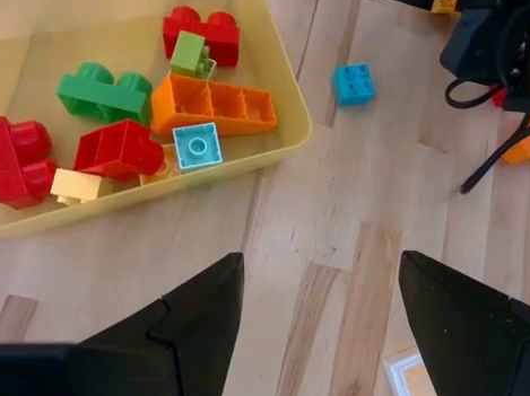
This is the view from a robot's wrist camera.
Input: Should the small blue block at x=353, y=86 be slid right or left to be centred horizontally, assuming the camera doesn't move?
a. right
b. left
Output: b
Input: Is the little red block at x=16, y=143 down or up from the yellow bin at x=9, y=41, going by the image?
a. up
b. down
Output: b
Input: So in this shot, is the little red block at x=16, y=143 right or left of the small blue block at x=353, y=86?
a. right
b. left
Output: b
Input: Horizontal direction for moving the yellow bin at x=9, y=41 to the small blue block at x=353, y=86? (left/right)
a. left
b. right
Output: b
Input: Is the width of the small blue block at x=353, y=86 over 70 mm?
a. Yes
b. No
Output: b
